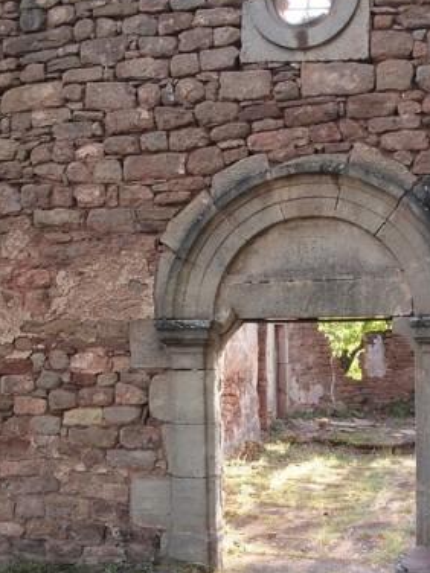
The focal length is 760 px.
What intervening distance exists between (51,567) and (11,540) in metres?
0.40

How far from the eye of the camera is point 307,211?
4.91m

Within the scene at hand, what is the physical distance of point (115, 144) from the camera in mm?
5239

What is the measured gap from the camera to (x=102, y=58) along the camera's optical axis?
17.4 feet

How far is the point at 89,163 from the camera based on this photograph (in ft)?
17.4

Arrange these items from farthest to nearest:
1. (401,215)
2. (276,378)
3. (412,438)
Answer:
(276,378)
(412,438)
(401,215)

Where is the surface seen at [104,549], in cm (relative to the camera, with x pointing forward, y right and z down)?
(516, -76, 180)

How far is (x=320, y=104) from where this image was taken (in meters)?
4.87

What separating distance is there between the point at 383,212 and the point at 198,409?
1751 millimetres

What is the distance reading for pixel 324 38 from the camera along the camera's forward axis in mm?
4856

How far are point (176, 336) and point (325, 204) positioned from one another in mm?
1295

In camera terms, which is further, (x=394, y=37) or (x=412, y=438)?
(x=412, y=438)

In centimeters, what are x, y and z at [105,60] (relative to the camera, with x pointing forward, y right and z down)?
(530, -74, -154)

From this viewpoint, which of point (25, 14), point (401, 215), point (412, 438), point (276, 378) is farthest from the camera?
point (276, 378)

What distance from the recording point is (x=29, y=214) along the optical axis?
5.42 meters

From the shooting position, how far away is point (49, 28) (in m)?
5.46

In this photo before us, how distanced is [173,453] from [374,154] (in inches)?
92.3

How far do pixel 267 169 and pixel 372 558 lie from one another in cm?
306

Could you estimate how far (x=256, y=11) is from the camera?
501 centimetres

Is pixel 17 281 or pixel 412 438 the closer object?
pixel 17 281

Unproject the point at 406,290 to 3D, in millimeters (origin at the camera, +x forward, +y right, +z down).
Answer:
(4732, 1213, 24)

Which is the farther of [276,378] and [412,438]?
[276,378]

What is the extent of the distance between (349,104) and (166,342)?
1939 mm
